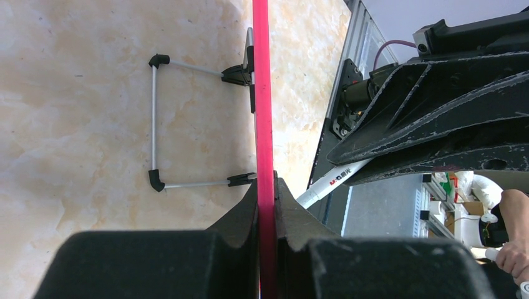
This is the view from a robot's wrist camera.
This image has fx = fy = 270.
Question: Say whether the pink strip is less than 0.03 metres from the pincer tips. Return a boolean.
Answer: false

